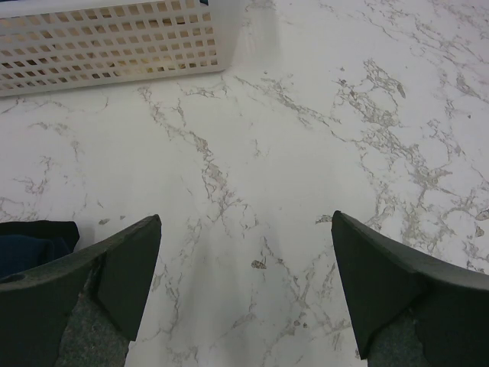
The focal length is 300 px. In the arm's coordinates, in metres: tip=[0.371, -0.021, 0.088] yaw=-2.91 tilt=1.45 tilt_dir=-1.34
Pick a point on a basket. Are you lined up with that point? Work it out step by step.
Basket: pixel (58, 45)
Going straight down, the gripper lands at: (252, 267)
Offset right in the image ≈ -0.153 m
Offset up in the image ≈ 0.162 m
Image right, in the arm's axes = (cos(yaw), sin(yaw)) = (cos(-2.91), sin(-2.91)) = (-0.973, -0.230)
Image up, in the arm's axes = (-sin(yaw), cos(yaw)) = (0.230, -0.973)
Move = offset right × image right + offset up × image up = -0.153 × (-0.973, -0.230) + 0.162 × (0.230, -0.973) = (0.186, -0.122) m
Target = tip + move = (0.371, -0.021) + (0.186, -0.122) = (0.557, -0.143) m
Distance to move = √(0.186² + (-0.122)²) = 0.222 m
Lined up (within 0.02 m)? 0.222 ≥ 0.02, so no
